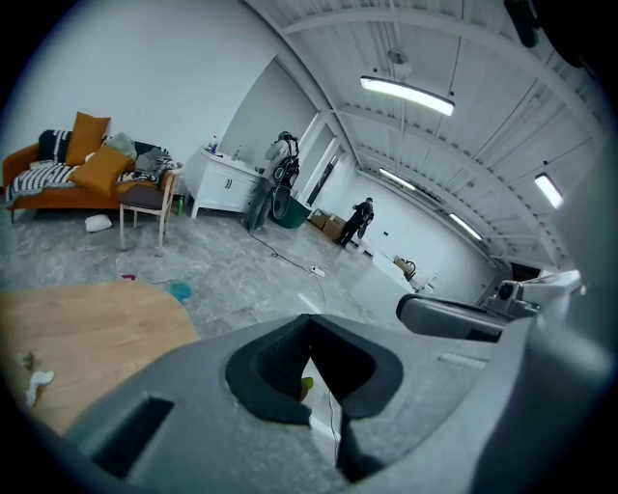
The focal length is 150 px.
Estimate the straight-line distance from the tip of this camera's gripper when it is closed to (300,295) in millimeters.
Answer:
1425

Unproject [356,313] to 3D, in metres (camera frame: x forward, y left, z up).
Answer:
(1.642, -0.606, -0.891)

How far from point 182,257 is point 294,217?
217.6 cm

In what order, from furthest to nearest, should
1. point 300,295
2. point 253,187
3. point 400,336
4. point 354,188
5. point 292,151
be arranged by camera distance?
point 354,188, point 253,187, point 292,151, point 300,295, point 400,336

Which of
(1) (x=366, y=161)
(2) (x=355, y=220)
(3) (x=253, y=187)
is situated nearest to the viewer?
(3) (x=253, y=187)

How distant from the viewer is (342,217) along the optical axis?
555.3 cm

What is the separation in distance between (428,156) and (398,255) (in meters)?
3.38

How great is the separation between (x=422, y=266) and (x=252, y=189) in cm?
554.7

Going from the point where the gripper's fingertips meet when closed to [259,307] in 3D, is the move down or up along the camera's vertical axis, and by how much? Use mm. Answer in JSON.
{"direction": "down", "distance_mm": 468}

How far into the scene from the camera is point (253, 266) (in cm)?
143.6

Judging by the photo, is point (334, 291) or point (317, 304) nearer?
point (317, 304)

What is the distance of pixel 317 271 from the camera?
6.664 feet

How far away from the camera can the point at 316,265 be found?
7.268 feet

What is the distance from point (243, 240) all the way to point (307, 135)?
260.9 cm

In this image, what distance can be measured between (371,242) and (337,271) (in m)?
3.29

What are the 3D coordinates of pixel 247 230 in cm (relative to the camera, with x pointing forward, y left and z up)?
(203.6, 87.5, 16.2)

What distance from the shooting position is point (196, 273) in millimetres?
970

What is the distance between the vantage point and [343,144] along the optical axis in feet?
12.07

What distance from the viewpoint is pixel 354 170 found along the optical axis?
5.08 metres

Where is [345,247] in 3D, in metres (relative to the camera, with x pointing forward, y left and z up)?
(4.289, -1.127, -0.188)

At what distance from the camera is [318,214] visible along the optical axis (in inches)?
181.45

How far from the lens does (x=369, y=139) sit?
10.546 feet

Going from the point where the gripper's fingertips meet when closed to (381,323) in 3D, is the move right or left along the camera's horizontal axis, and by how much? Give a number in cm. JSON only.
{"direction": "right", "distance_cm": 98.9}

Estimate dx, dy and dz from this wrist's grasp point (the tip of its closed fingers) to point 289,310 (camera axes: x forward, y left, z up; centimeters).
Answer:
(108.2, 16.8, -54.9)

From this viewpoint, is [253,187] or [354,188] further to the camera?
[354,188]

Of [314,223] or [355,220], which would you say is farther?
[314,223]

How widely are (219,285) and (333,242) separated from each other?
338.3 cm
